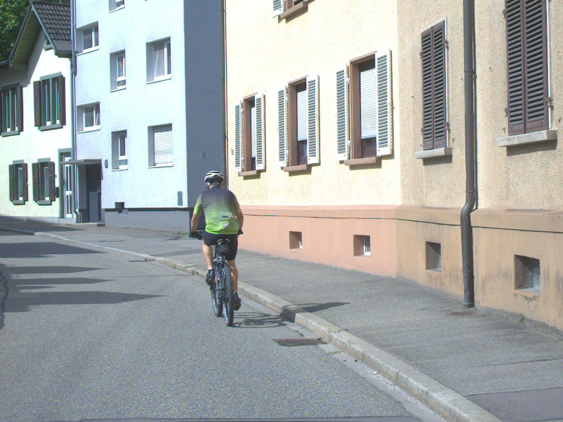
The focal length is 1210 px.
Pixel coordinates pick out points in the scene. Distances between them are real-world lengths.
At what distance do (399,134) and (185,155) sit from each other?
22.2 m

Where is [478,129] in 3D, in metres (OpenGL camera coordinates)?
(2.16, 0.90, -13.29)

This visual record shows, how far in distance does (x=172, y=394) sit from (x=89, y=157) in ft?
122

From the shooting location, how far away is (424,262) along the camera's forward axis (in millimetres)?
15998

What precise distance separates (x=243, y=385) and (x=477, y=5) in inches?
228

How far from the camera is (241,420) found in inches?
320

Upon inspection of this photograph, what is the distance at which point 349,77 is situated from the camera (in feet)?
64.1

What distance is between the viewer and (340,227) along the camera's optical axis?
787 inches

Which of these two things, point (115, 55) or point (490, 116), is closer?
point (490, 116)

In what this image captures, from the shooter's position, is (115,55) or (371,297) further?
(115,55)

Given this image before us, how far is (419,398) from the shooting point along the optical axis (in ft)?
29.6

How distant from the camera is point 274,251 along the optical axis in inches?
945

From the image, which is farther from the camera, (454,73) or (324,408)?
(454,73)

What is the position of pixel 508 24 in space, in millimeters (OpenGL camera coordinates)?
(2349, 1921, -12487)

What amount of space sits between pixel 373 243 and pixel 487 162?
18.7ft

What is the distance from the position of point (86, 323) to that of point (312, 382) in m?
4.85

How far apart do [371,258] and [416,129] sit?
101 inches

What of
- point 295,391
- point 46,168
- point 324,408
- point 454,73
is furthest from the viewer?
point 46,168

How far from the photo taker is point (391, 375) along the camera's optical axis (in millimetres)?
10056

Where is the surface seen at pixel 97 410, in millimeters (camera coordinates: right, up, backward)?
(-1283, -1386, -8392)

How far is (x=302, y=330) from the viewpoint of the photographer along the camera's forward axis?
13315mm

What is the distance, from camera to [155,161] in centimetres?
4081

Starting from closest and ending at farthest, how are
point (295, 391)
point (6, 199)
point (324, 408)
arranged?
point (324, 408) < point (295, 391) < point (6, 199)
